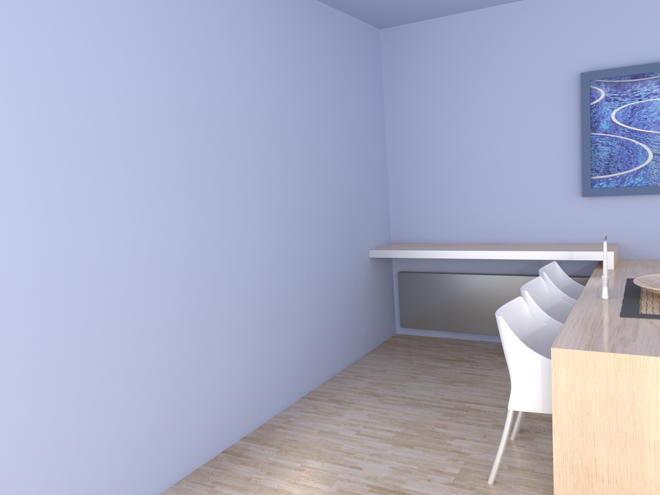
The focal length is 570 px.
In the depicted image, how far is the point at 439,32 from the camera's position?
15.4 feet

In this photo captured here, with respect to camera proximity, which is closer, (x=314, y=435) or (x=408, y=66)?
(x=314, y=435)

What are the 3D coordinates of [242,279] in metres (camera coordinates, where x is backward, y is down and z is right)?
(-3.30, 0.18, -0.50)

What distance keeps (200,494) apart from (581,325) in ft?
6.40

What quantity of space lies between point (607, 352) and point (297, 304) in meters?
2.05

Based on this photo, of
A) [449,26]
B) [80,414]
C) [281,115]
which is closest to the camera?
[80,414]

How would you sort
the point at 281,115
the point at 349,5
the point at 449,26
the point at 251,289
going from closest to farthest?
1. the point at 251,289
2. the point at 281,115
3. the point at 349,5
4. the point at 449,26

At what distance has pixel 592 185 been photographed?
4.21 m

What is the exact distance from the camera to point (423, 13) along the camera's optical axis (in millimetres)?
4529

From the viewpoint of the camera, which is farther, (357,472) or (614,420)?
(357,472)

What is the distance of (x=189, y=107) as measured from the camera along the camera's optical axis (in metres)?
2.92

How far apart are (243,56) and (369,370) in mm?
2403

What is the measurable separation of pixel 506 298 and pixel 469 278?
13.1 inches

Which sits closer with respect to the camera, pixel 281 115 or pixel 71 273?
pixel 71 273

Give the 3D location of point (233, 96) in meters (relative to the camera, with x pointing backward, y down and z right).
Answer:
(-3.22, -0.85, -0.54)

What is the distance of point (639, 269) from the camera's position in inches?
150

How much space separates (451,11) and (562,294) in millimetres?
2421

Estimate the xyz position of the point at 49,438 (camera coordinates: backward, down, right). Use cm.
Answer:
(-225, 75, -110)

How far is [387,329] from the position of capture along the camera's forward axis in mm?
5072

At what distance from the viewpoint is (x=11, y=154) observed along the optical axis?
6.94 ft

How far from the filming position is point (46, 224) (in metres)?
2.24

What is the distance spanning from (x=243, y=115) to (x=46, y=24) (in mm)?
1233

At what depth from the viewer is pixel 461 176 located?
187 inches
